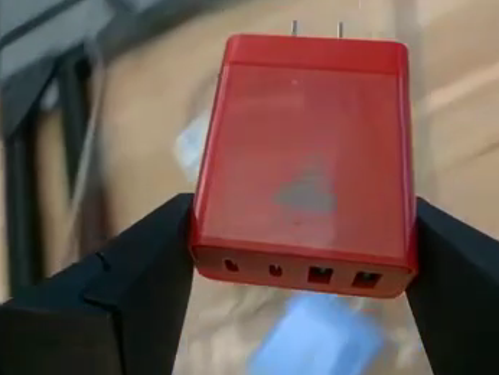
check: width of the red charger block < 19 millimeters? No
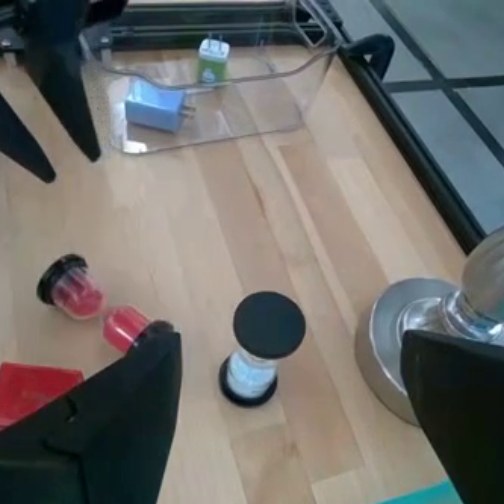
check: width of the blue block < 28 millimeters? No
